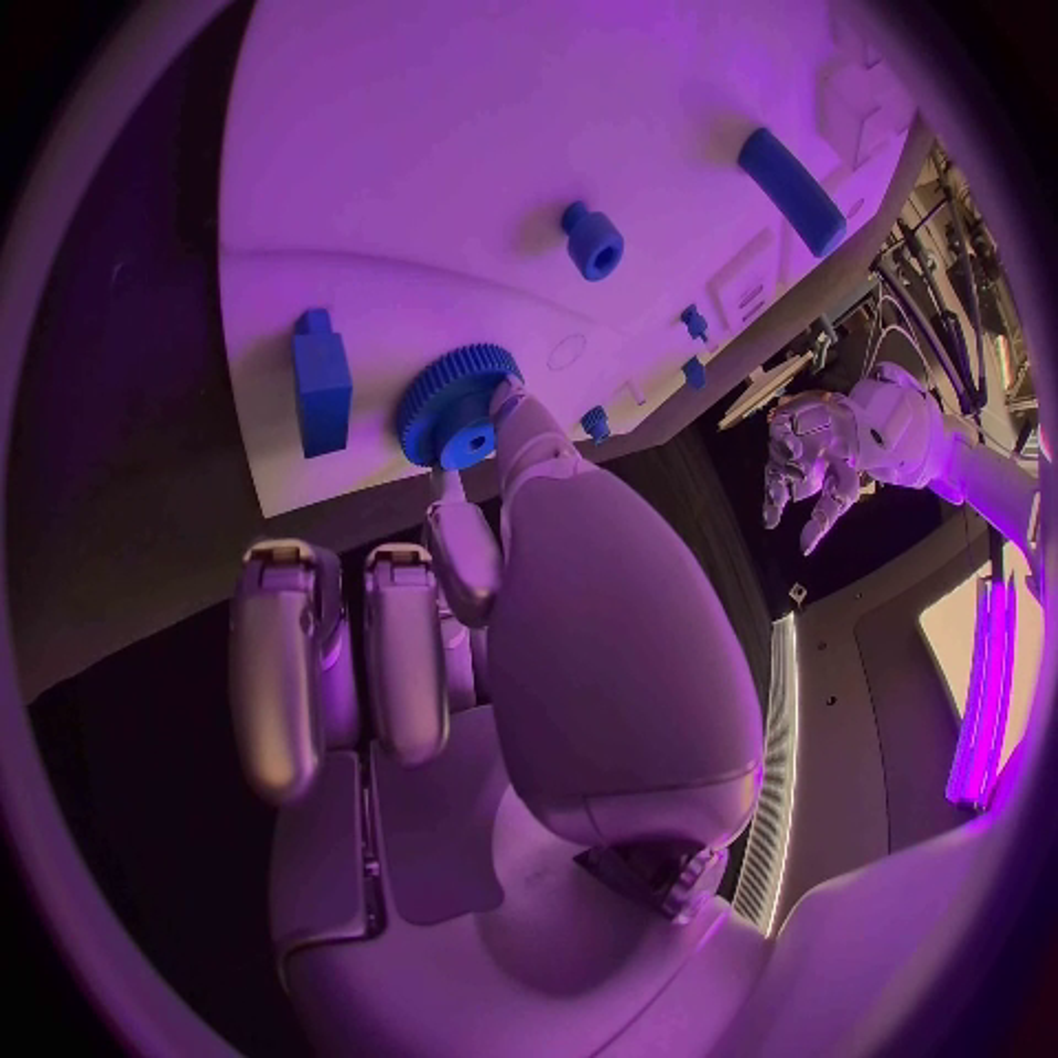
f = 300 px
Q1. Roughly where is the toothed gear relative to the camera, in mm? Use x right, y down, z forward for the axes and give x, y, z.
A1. [-25, -39, 111]

